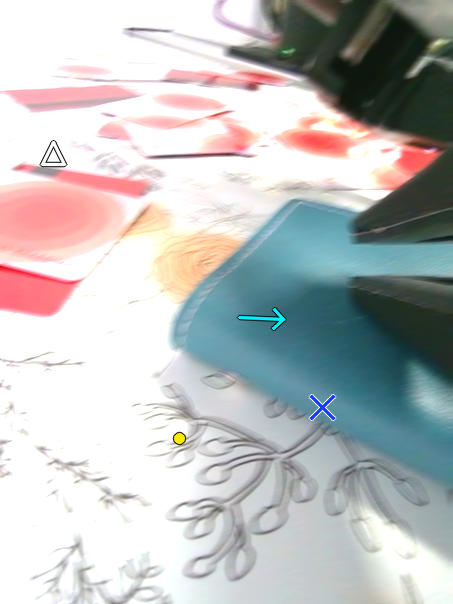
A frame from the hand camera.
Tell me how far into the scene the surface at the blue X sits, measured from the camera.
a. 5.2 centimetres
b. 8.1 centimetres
b
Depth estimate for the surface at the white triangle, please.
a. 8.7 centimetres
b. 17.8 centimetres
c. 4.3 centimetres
b
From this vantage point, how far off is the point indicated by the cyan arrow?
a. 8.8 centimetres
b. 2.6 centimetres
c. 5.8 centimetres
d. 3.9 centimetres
a
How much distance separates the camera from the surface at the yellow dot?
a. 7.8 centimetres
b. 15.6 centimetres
a
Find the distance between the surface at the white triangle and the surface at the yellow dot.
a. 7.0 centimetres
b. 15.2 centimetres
b
